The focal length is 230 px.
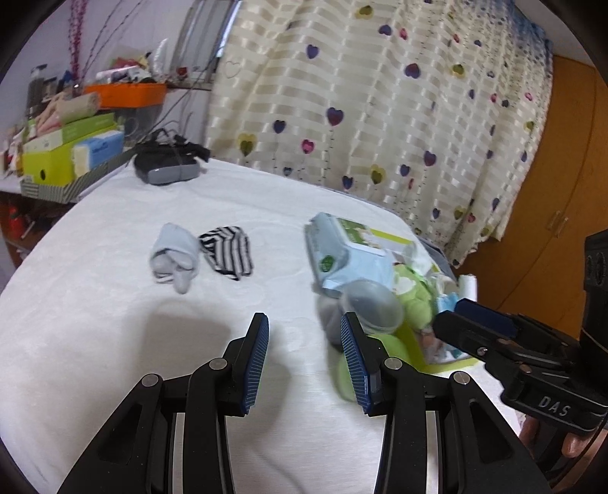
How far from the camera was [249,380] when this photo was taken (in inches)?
2.96

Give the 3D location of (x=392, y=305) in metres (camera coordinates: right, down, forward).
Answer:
(0.096, 0.051, 0.237)

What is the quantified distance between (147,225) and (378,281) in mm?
333

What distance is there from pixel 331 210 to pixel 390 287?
27.8 centimetres

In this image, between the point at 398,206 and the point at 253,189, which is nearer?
the point at 253,189

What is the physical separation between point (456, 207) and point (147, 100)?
127.3 cm

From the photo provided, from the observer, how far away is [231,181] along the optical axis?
0.484 m

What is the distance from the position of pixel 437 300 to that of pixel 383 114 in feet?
2.166

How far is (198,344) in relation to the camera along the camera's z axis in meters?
0.192

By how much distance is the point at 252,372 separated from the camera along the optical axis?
7.9cm

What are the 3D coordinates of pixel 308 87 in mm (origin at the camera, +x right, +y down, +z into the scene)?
(15, -524, 579)

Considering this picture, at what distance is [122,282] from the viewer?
8.08 inches

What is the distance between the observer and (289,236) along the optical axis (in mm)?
381

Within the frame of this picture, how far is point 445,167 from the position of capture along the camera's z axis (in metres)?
0.777

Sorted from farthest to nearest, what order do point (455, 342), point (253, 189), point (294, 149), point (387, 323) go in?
point (294, 149) > point (253, 189) > point (387, 323) > point (455, 342)

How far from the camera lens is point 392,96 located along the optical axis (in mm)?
608

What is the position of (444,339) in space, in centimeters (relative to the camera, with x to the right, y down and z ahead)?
(8.8, 5.0, 12.0)

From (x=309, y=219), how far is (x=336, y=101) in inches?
19.00

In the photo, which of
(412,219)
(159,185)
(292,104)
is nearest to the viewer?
(159,185)

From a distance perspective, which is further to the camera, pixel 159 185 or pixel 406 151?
pixel 406 151

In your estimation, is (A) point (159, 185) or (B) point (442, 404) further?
(A) point (159, 185)

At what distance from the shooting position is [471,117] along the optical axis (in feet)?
2.058

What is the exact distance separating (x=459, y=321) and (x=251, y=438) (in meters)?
0.172
